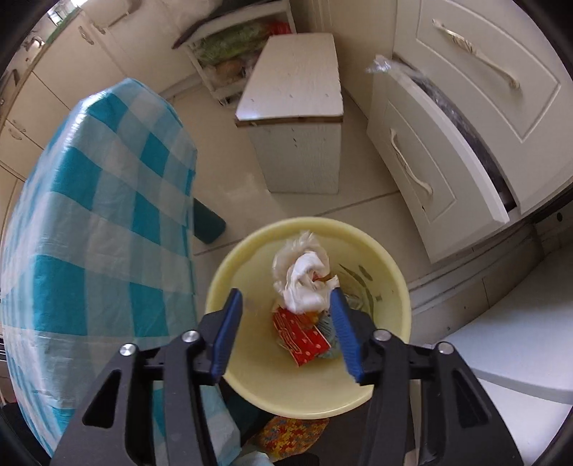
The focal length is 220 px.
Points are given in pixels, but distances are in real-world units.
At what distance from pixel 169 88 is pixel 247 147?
61.9cm

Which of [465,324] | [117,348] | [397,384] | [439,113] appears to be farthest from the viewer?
[465,324]

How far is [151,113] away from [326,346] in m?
0.458

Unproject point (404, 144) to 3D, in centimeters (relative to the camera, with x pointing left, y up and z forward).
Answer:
(-20.2, 16.3, 31.2)

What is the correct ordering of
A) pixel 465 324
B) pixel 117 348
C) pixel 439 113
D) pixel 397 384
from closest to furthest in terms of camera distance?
pixel 397 384 < pixel 117 348 < pixel 439 113 < pixel 465 324

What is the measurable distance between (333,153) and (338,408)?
0.391 metres

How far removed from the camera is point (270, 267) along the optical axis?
0.292m

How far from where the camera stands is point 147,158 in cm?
25.0

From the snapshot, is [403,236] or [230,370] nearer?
[230,370]

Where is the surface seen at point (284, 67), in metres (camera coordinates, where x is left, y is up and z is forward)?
(0.003, 0.329, 0.327)

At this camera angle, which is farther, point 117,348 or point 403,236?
point 403,236

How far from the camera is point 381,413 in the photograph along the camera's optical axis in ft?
0.140

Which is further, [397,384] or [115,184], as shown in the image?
[115,184]

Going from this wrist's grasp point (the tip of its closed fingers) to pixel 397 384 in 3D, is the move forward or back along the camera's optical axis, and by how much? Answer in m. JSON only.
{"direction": "back", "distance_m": 0.078}

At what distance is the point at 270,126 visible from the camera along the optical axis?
1.032 ft

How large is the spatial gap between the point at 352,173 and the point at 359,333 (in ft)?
1.652

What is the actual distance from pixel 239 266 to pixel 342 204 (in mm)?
337

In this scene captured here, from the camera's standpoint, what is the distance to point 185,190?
1.117 feet

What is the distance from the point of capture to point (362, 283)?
0.319 meters

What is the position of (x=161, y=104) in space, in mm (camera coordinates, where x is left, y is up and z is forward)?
(197, 213, 256)

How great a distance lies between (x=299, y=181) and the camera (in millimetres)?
481

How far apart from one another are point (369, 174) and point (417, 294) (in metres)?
0.314

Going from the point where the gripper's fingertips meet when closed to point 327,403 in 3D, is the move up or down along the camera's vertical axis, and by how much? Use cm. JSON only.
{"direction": "down", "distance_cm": 14.1}

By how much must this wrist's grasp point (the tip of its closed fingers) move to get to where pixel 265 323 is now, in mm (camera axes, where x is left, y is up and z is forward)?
(39, -114, 250)

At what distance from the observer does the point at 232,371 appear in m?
0.202

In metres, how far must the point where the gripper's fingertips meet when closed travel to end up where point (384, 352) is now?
0.072

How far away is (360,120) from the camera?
1.847 feet
